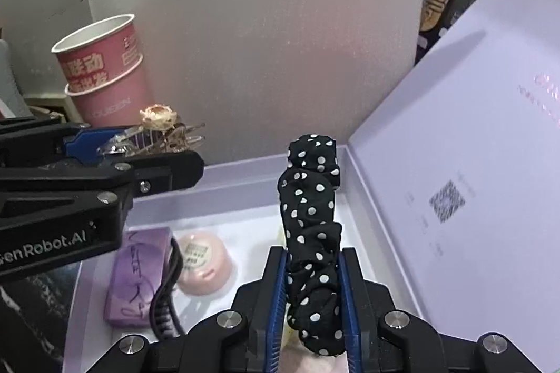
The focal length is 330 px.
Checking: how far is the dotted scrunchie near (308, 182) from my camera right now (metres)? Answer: I'd estimate 0.129 m.
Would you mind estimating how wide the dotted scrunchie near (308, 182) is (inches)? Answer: I'd put it at 0.8 in.
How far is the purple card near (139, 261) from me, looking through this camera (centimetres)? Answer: Somewhere near 23.4 cm.
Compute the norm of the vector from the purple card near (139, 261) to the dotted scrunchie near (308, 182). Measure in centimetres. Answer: I'd say 19.0 cm.
